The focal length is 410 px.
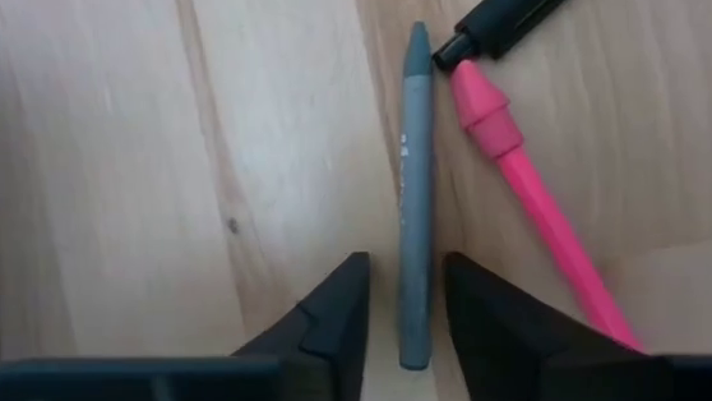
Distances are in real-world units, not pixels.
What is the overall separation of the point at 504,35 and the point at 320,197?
5.4 centimetres

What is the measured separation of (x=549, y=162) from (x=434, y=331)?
0.155ft

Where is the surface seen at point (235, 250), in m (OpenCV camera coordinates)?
(-0.028, 0.012, 0.098)

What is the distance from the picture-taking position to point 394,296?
0.10 m

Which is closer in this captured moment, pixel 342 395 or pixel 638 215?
pixel 342 395

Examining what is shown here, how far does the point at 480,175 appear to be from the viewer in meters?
0.09

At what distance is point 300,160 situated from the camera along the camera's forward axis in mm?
96

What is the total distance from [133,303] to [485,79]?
0.319 ft

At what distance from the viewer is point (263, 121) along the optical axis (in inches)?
3.76

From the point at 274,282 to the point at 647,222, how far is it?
0.288ft

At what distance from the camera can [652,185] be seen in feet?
0.30

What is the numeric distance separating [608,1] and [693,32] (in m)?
0.02

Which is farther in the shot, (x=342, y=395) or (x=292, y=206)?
(x=292, y=206)

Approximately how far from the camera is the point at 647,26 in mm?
90

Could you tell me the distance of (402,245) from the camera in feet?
0.31

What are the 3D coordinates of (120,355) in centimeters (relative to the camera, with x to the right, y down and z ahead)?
(-5.8, 3.8, 10.3)

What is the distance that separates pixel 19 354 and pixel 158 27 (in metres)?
0.09

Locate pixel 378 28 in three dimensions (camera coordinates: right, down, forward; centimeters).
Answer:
(0.5, -3.9, 9.3)

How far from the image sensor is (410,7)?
3.63 inches

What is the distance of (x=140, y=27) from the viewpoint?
0.10 meters
